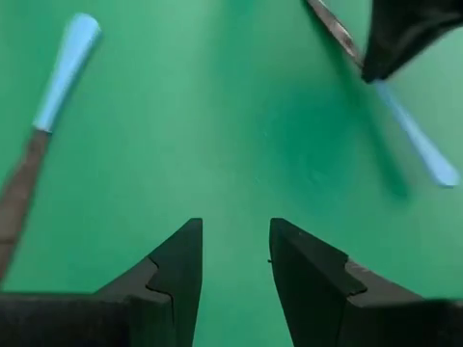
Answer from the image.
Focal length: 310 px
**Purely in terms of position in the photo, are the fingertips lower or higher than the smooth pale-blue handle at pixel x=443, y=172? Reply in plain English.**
The fingertips are lower in the photo.

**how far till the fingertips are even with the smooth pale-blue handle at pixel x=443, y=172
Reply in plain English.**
137 mm or so.

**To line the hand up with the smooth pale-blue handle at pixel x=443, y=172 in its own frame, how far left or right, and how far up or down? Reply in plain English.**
Move the gripper 177 mm right and 29 mm down.

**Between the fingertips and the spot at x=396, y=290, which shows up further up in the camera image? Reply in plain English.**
In the camera image, the fingertips appear further up.

